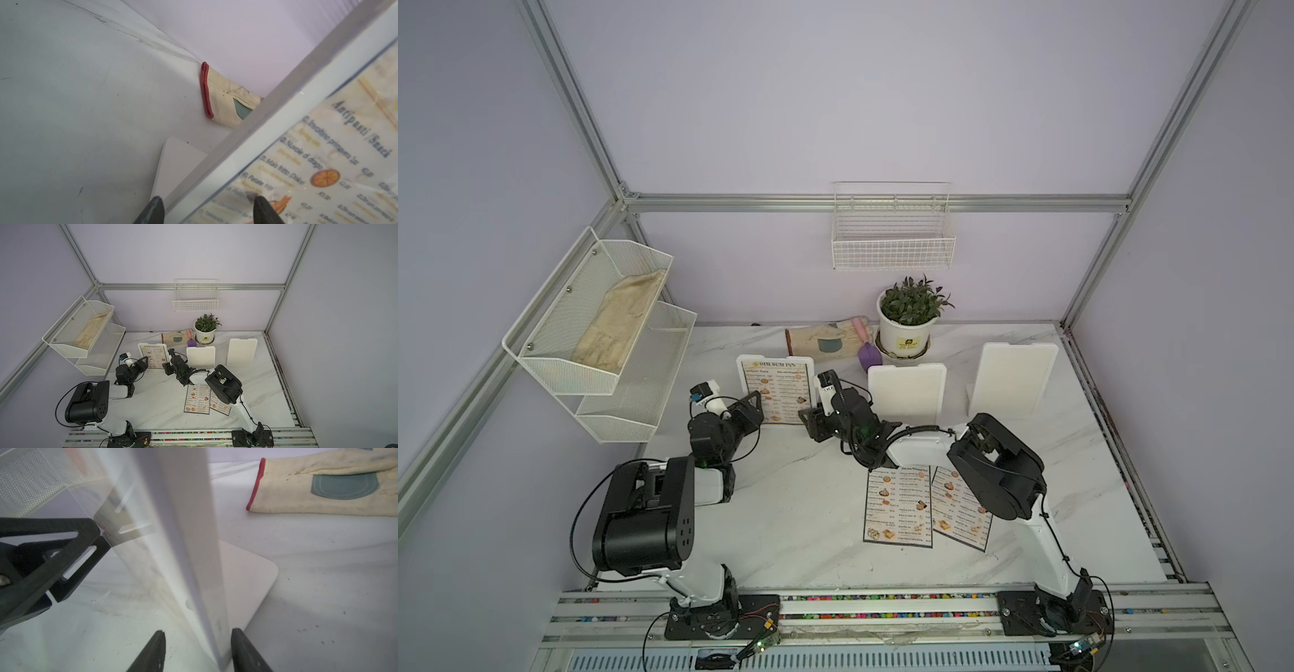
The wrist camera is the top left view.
**Find: distance between gripper tips and the menus located at x=356, y=163. Give it in millimetres.**
77

